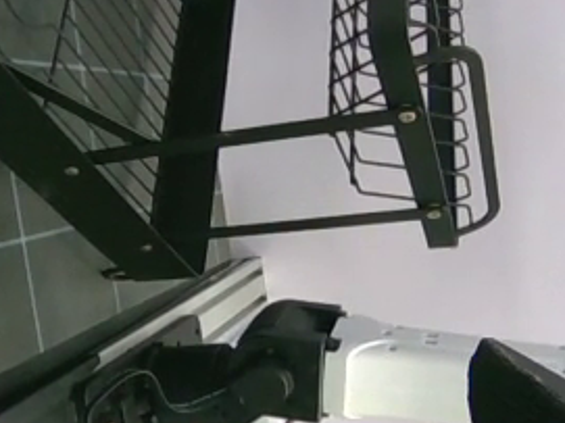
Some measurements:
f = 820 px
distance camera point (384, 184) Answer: 85.7cm
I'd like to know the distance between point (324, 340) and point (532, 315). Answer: 36.4cm
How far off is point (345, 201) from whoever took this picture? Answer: 87.7cm
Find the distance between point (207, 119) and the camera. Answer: 64.0cm
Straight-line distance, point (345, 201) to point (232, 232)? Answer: 37.6cm
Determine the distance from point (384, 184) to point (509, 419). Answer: 73.9cm
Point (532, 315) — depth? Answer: 82.6cm
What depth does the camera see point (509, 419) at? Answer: 12.4cm
